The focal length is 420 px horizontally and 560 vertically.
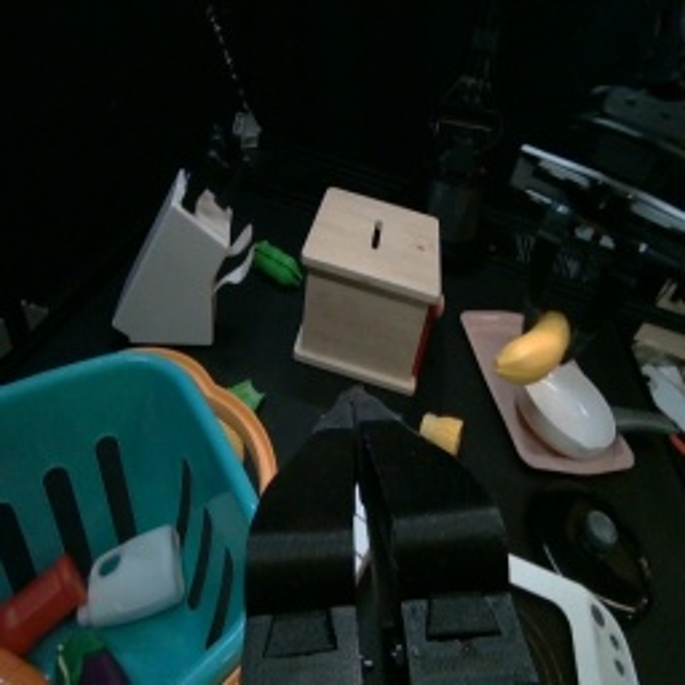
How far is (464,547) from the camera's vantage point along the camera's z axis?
0.06 metres

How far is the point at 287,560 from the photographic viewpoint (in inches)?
2.53

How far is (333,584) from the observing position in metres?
0.06

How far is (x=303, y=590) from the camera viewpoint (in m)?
0.06

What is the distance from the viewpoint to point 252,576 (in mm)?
64

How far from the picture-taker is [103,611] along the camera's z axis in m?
0.29

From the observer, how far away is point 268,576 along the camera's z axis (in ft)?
0.21

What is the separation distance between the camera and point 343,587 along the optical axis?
0.06 metres

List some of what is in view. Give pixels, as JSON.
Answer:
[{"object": "pan", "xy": [555, 410]}, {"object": "banana", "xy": [533, 346]}, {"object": "white block", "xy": [183, 255]}]

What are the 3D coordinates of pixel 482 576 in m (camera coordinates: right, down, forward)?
(0.021, 0.027, 0.064)
